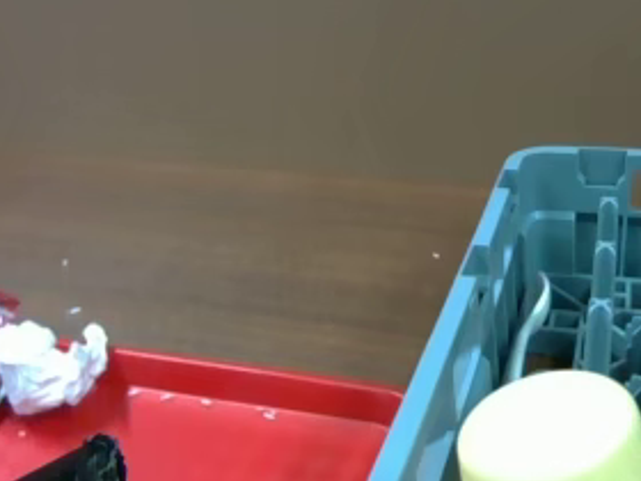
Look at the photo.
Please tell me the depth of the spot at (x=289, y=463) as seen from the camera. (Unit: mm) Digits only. 372
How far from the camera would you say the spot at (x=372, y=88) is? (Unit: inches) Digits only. 25.8
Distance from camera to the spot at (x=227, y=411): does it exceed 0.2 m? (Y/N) Y
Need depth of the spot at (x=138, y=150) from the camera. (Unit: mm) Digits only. 797
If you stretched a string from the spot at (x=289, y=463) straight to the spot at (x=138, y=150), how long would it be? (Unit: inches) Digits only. 19.6
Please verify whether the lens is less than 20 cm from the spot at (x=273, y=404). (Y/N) N
